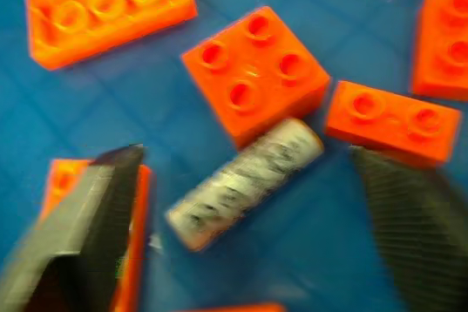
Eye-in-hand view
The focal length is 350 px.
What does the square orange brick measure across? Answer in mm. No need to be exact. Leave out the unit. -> 33
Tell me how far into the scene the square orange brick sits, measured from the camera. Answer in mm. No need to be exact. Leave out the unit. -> 104
